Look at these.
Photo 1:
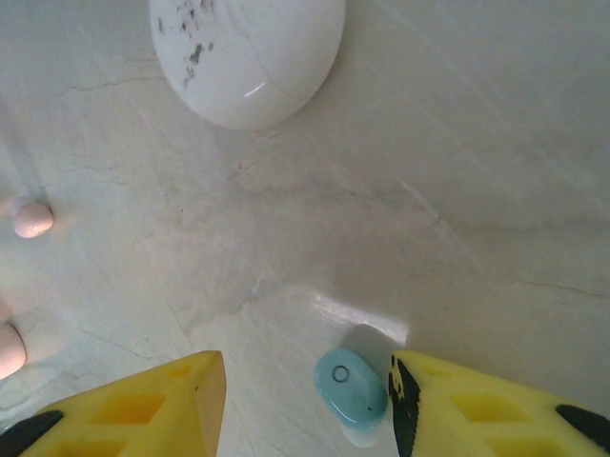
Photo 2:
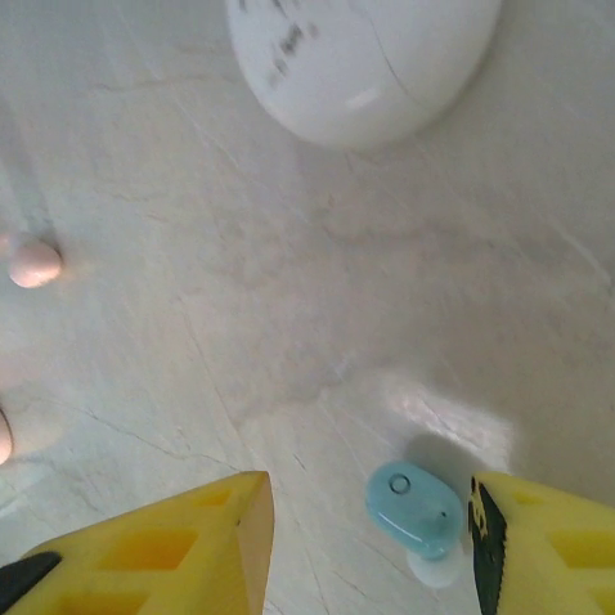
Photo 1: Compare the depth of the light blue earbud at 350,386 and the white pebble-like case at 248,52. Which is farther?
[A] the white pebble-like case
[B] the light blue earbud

[B] the light blue earbud

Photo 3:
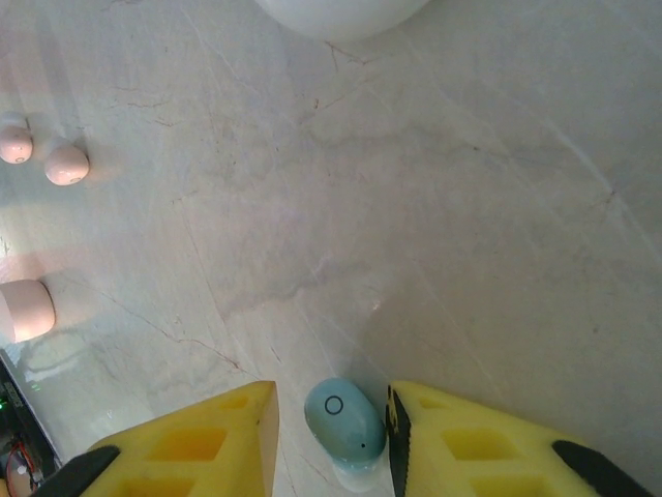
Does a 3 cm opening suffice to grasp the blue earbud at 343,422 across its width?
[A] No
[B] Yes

[B] Yes

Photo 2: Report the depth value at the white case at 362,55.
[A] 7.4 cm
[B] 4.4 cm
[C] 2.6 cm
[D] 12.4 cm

[A] 7.4 cm

